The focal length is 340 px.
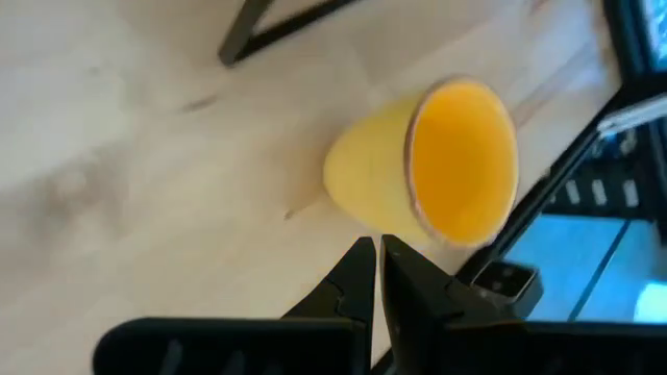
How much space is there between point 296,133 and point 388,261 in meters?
0.171

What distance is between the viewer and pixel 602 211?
61.7 cm

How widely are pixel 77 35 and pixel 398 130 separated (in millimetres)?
172

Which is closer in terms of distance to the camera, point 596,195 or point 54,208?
point 54,208

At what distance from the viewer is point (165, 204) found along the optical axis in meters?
0.195

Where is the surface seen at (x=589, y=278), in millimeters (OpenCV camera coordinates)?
(1784, 619, 2355)

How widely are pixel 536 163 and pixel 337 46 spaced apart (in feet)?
0.943

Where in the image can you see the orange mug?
(438, 167)

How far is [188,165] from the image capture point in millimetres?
201

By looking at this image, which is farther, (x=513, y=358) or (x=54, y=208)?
(x=54, y=208)

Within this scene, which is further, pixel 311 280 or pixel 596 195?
pixel 596 195

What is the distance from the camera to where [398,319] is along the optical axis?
2.85 inches

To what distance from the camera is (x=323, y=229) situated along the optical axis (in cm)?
25.0

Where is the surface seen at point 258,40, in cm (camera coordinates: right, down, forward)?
(-5.2, -10.0, 22.3)

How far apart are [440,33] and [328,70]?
0.131m

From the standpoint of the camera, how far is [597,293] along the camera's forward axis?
2311mm

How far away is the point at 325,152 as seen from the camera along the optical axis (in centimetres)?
25.0

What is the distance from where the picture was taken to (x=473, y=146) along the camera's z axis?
0.197m
